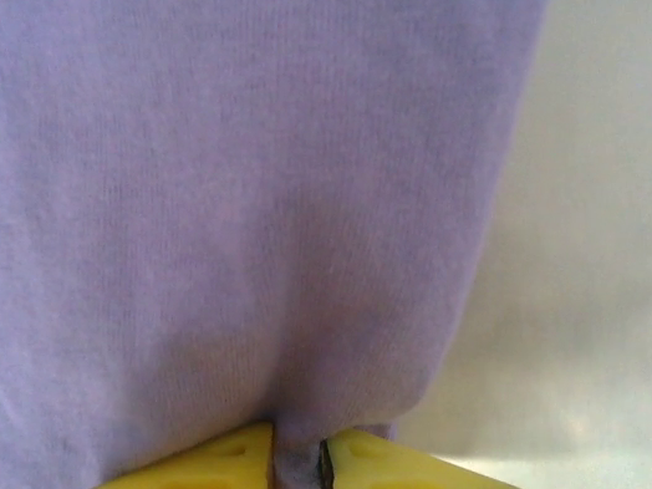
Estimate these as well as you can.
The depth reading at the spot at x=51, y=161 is 78 mm.
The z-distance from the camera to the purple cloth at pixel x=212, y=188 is 76 mm.
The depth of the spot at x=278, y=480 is 84 mm.
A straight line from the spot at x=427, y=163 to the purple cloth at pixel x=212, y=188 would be 33 mm long.
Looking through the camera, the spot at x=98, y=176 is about 77 mm away.
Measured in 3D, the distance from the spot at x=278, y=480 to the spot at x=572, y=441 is 53 mm.
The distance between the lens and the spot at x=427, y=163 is 74 mm.
